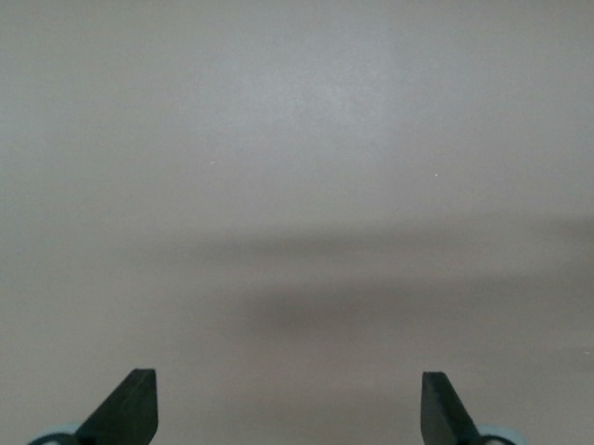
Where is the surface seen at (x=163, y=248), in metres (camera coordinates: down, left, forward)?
(0.033, 0.168, 0.575)

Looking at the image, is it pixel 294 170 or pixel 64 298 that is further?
pixel 64 298

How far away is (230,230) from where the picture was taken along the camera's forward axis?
56.7cm

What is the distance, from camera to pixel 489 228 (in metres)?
0.551

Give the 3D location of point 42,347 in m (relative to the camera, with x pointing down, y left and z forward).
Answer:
(0.162, 0.331, 0.601)

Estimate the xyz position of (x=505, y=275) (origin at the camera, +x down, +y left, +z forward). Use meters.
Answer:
(0.067, -0.264, 0.558)

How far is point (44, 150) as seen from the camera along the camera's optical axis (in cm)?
56.4

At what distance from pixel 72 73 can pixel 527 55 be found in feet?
1.799

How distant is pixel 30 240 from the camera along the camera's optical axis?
0.581 metres

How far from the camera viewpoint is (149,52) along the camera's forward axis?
54.0cm

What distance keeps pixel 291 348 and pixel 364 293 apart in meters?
0.118

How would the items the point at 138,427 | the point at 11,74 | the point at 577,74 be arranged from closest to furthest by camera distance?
the point at 138,427 → the point at 577,74 → the point at 11,74

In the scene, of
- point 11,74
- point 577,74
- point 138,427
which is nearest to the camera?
point 138,427

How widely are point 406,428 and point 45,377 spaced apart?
1.574ft

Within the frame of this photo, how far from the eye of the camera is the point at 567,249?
55.0cm

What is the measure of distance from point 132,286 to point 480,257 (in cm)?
44.3

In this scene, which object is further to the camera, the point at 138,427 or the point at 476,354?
the point at 476,354

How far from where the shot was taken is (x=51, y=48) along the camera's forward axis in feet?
1.789

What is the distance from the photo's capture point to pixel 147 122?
0.553 m

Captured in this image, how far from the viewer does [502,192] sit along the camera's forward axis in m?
0.544

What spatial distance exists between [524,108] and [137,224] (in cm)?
49.9

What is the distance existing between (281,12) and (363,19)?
0.098 m
